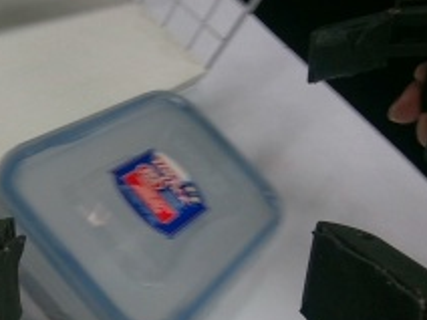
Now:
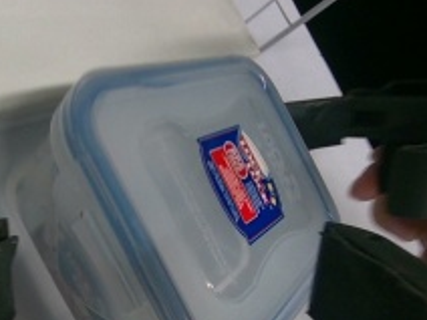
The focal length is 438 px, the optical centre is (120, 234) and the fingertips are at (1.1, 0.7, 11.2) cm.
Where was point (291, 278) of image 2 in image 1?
[224, 258]
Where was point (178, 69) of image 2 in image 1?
[91, 122]
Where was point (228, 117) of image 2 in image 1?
[143, 144]
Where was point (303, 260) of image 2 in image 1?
[238, 241]
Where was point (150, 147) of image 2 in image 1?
[68, 189]
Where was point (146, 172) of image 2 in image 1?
[65, 207]
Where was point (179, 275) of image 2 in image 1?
[102, 279]
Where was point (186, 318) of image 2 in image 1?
[112, 307]
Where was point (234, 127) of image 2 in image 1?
[147, 151]
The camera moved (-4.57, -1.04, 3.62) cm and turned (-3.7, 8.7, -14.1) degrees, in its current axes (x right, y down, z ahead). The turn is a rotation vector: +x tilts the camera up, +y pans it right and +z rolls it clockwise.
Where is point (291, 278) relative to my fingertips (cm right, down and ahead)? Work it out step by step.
Match in image 1: (224, 258)
Lens distortion: small
Without the rotation = (224, 258) rotated by (3.7, -8.7, 14.1) degrees = (151, 246)
Disparity in x = 151 - 291 = -140 px
Pixels from centre = 151 - 120 = 31 px
Depth = (focal length × move right - pixels from centre × move ahead) / disparity = (438 × (-4.57) - 31 × 3.62) / (-140) = (-2001.66 - 112.22) / (-140) = -2113.88 / (-140) = 15.1 cm
Right of the camera = (x - centre x) × depth / focal length = (291 - 120) × 15.1 / 438 = 5.9 cm
Down from the camera = (y - centre y) × depth / focal length = (278 - 234) × 15.1 / 438 = 1.5 cm
Offset = (right, down, depth) - fingertips = (5.9, 1.5, 15.1) - (1.1, 0.7, 11.2) = (4.8, 0.8, 3.9) cm
If I closed now, would that point be between the fingertips? no
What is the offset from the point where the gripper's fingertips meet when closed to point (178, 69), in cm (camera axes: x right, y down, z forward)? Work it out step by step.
Match in image 1: (91, 122)
Lens distortion: small
Without the rotation = (91, 122) rotated by (3.7, -8.7, 14.1) degrees = (56, 77)
Disparity in x = 56 - 178 = -122 px
Pixels from centre = 56 - 120 = -64 px
Depth = (focal length × move right - pixels from centre × move ahead) / disparity = (438 × (-4.57) - (-64) × 3.62) / (-122) = (-2001.66 - (-231.68)) / (-122) = -1769.98 / (-122) = 14.5 cm
Right of the camera = (x - centre x) × depth / focal length = (178 - 120) × 14.5 / 438 = 1.9 cm
Down from the camera = (y - centre y) × depth / focal length = (69 - 234) × 14.5 / 438 = -5.5 cm
Offset = (right, down, depth) - fingertips = (1.9, -5.5, 14.5) - (1.1, 0.7, 11.2) = (0.8, -6.2, 3.3) cm
If I closed now, would that point be between the fingertips? no
